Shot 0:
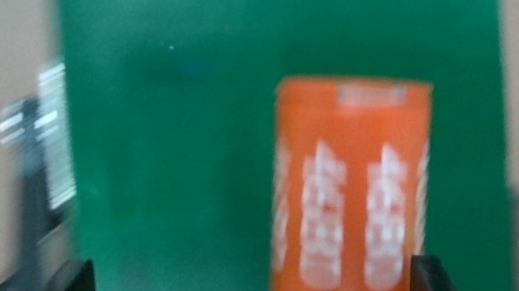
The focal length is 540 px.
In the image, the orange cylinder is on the right.
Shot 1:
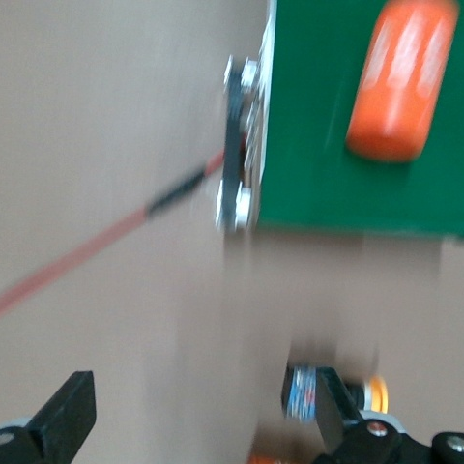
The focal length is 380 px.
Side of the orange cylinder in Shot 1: right.
